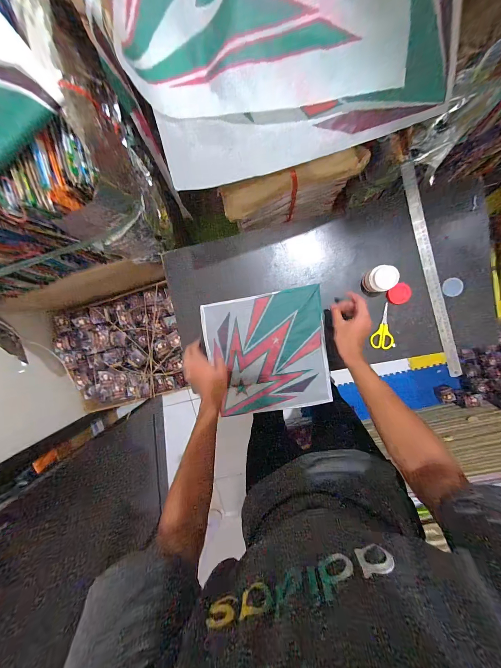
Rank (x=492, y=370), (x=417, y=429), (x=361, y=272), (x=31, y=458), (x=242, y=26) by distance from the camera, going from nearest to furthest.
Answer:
(x=242, y=26) → (x=417, y=429) → (x=361, y=272) → (x=31, y=458) → (x=492, y=370)

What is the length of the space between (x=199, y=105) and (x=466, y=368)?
151.3 centimetres

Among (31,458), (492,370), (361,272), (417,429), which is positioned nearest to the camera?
(417,429)

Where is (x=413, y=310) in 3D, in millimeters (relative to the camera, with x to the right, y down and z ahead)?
(407, -58, 647)

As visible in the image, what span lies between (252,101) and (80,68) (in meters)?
0.31

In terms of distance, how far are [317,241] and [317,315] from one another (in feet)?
0.60

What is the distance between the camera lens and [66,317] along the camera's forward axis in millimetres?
1005

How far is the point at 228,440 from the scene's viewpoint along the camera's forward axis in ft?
5.59

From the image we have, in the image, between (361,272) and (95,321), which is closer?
(361,272)

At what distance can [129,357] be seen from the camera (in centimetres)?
102.6

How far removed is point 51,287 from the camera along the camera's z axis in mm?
856

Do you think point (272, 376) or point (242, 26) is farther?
point (272, 376)

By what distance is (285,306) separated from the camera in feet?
2.21

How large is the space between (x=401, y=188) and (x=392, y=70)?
0.37 metres

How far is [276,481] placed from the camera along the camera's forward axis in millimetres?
553

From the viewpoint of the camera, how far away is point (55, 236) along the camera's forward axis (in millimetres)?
508

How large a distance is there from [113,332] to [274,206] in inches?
29.57

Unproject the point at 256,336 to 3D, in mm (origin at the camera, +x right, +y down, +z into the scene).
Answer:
(17, 6, 697)

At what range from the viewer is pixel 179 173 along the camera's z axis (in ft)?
1.14

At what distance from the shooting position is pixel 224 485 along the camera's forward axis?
1.59 m

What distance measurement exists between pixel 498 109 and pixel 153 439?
1731mm

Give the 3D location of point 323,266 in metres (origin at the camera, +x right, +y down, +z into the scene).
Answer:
(0.184, -0.170, 0.653)

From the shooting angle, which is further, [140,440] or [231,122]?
[140,440]
